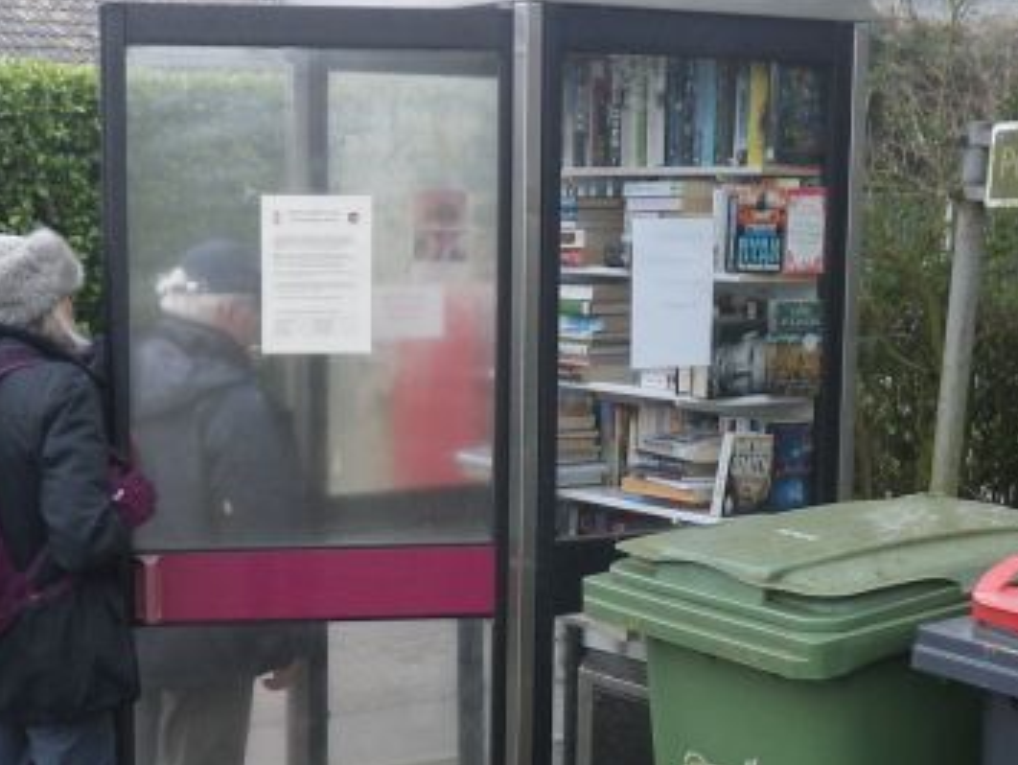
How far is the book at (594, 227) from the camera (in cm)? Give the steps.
Edges: (596, 183), (596, 268)
Actual size ≈ 19.5 cm
Apparent size = 268 − 183 = 85 px
Focal length ≈ 2030 px
Distance = focal length × actual size ÷ apparent size = 2030 × 19.5 ÷ 85 = 465.7 cm
